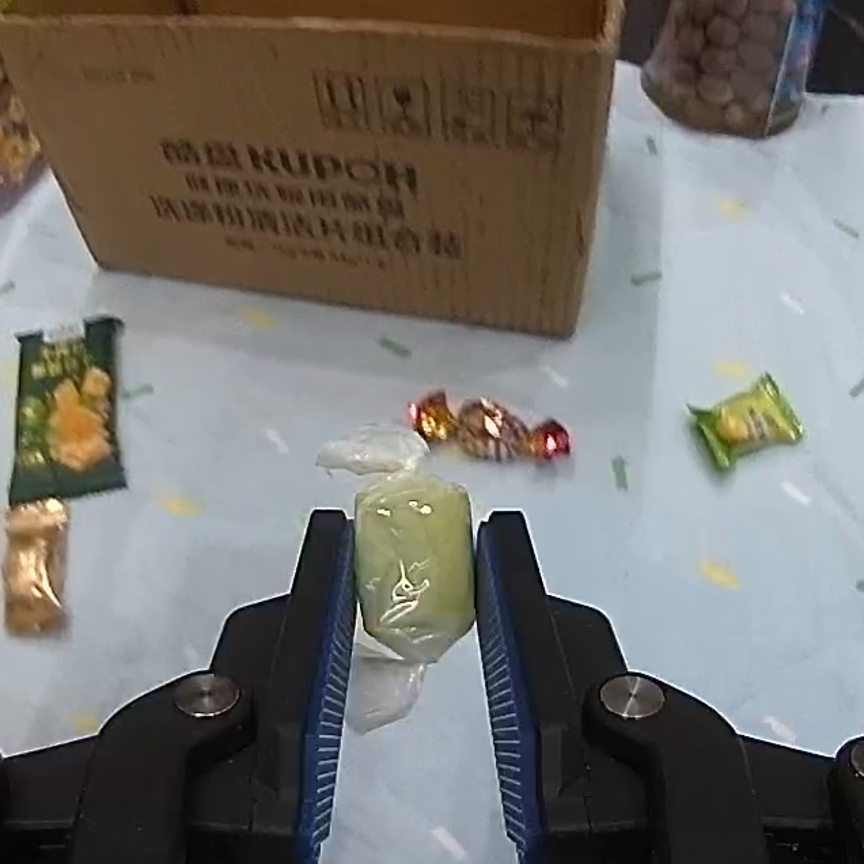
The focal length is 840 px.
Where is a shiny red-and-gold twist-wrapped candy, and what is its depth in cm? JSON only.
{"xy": [481, 427], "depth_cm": 31.3}
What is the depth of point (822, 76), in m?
0.470
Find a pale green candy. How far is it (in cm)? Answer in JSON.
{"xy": [413, 586], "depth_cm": 10.7}
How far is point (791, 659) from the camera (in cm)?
25.9
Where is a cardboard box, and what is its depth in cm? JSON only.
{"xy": [284, 76], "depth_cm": 26.9}
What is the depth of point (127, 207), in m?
0.348
